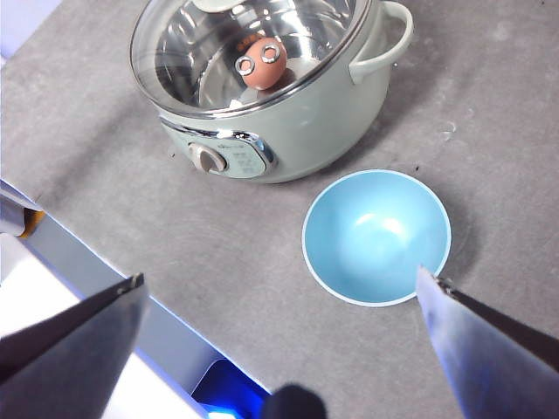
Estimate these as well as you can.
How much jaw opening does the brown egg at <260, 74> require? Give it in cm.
5.5 cm

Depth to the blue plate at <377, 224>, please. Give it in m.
0.376 m

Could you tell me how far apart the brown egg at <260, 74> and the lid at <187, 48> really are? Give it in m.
0.082 m

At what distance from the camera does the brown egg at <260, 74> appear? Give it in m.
0.416 m

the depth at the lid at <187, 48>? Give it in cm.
41.6 cm

